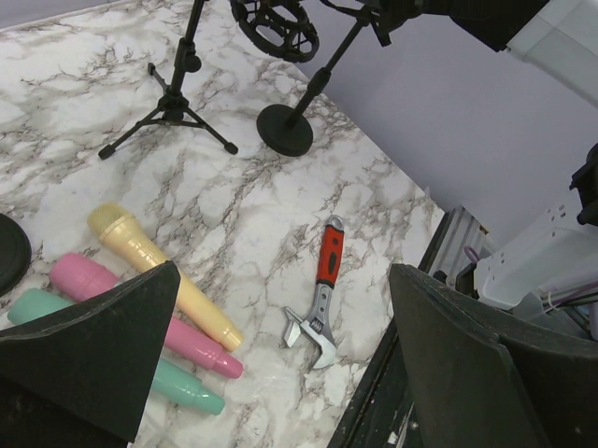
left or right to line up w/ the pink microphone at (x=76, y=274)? Left.
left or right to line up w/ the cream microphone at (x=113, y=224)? Left.
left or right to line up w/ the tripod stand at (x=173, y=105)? Left.
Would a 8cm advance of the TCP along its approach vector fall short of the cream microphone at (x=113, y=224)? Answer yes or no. Yes.
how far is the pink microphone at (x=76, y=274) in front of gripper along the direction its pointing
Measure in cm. 12.4cm.
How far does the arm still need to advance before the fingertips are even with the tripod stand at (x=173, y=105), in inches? 14.8in.
